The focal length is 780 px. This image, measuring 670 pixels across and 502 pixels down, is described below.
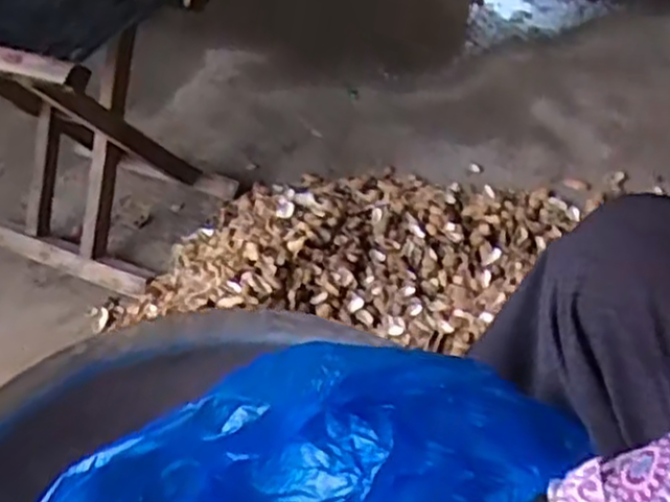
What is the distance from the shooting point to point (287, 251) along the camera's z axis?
34.65 inches

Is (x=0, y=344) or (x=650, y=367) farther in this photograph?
(x=0, y=344)

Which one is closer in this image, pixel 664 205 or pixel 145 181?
pixel 664 205

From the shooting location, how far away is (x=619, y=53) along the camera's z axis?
108.6cm

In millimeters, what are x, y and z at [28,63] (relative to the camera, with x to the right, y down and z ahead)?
(-313, -192, 786)

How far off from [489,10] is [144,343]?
847 mm

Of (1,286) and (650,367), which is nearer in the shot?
(650,367)

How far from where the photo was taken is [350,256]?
89.9cm

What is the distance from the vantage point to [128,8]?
92.8 cm

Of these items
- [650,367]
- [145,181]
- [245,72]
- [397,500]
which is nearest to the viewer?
[650,367]

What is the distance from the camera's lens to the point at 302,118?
1.16 m

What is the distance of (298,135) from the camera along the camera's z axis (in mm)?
1151

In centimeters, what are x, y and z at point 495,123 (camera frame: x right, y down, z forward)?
(22.8, -18.1, 110.4)

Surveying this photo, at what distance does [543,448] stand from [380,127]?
28.48 inches

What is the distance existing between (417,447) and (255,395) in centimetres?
15.9

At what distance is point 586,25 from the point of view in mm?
1114

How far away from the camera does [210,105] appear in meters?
1.30

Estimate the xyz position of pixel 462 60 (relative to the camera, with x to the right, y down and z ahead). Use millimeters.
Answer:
(194, -291, 1176)

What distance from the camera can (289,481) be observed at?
0.46 metres

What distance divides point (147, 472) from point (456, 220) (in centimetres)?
60.1

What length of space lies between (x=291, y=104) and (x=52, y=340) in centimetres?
49.5

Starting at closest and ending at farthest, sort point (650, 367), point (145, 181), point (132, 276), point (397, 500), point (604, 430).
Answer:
point (650, 367) < point (604, 430) < point (397, 500) < point (132, 276) < point (145, 181)

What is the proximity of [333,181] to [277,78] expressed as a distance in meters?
0.32
